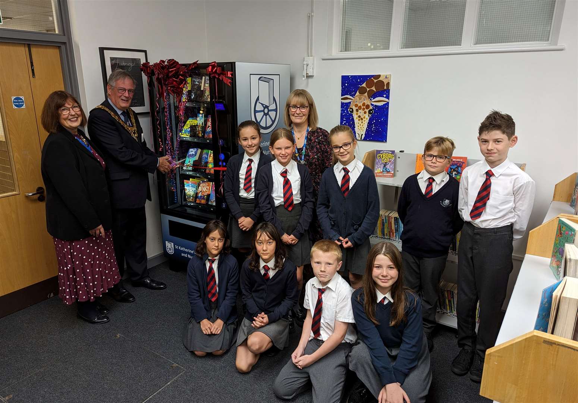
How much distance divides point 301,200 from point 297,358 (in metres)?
1.07

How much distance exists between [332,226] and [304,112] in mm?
877

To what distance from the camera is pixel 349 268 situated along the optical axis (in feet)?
8.73

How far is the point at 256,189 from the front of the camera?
2.75 m

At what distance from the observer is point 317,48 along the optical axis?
340 centimetres

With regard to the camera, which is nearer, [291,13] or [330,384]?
[330,384]

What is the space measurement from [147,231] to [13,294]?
115 centimetres

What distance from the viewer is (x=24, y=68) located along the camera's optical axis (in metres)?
2.79

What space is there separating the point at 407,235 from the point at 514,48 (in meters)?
1.48

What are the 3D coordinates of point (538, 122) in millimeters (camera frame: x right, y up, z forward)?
(1710, 544, 2648)

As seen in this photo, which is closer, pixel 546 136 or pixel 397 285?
pixel 397 285

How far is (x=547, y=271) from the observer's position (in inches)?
71.7

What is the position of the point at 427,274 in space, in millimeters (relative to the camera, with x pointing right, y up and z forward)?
(895, -467, 2486)

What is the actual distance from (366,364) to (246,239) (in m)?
1.30

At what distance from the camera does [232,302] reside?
2.62 metres

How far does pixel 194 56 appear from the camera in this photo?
12.8 ft

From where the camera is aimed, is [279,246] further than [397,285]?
Yes

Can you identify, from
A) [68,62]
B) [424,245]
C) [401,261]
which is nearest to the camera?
[401,261]

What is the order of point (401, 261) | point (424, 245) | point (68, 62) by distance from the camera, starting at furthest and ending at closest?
1. point (68, 62)
2. point (424, 245)
3. point (401, 261)

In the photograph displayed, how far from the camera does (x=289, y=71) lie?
3.50 metres

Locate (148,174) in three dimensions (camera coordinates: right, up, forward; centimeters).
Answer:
(-129, 24, 354)

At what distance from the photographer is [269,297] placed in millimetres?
2488

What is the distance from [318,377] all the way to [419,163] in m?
1.68
